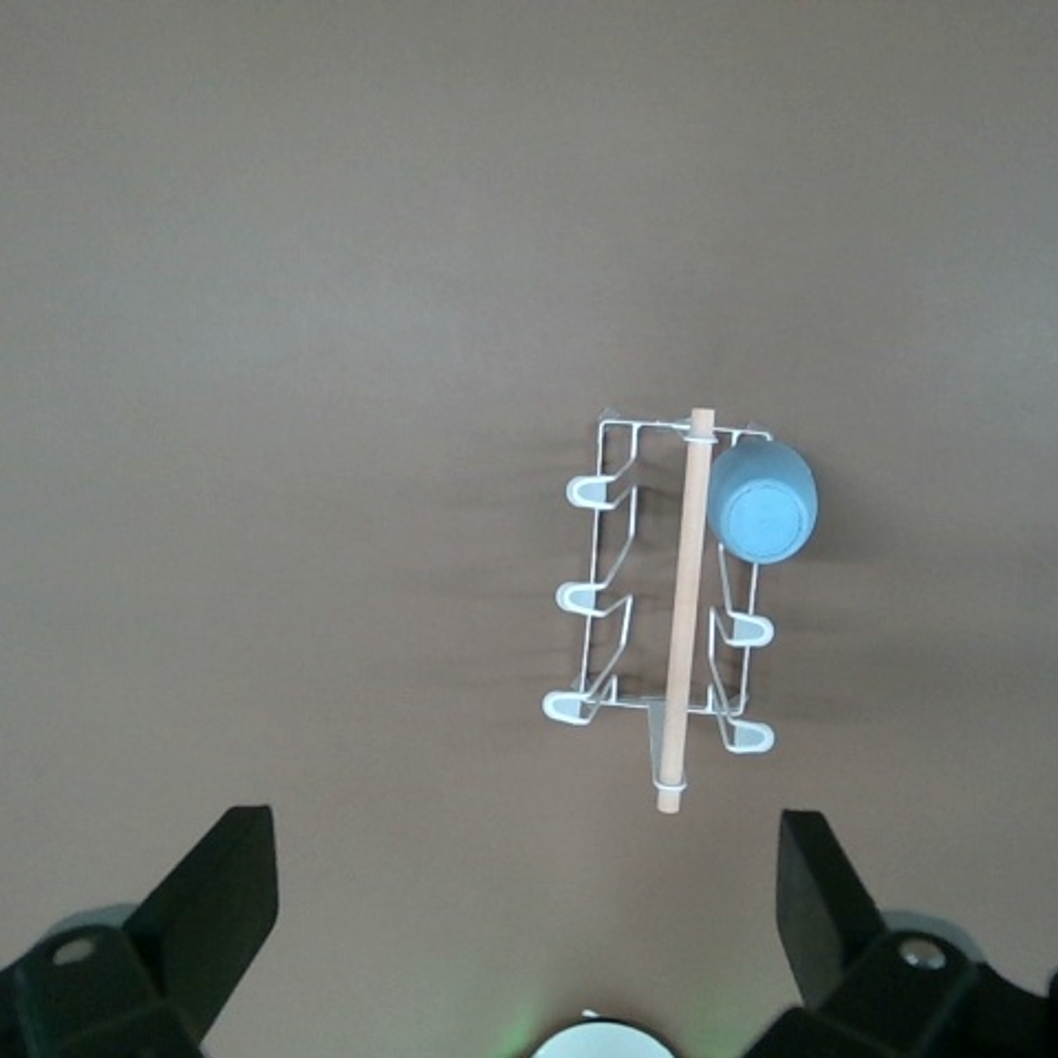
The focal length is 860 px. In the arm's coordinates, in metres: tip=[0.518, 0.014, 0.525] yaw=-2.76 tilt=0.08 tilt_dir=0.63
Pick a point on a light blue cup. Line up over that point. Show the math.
Light blue cup: pixel (761, 508)
Where the gripper would land: (619, 545)
Error right in the picture ~ 0.092 m
Error up in the picture ~ 0.041 m
Picture right, in the arm's axes = (cos(yaw), sin(yaw)) = (cos(-2.76), sin(-2.76)) = (-0.928, -0.372)
Picture up, in the arm's axes = (-sin(yaw), cos(yaw)) = (0.372, -0.928)
Move = error right * picture right + error up * picture up = 0.092 * (-0.928, -0.372) + 0.041 * (0.372, -0.928) = (-0.070, -0.072) m
Target = tip + move = (0.518, 0.014) + (-0.070, -0.072) = (0.448, -0.058) m
Distance to move = sqrt((-0.070)**2 + (-0.072)**2) = 0.100 m
Lined up before the move (within 0.02 m)? 0.100 >= 0.02, so no
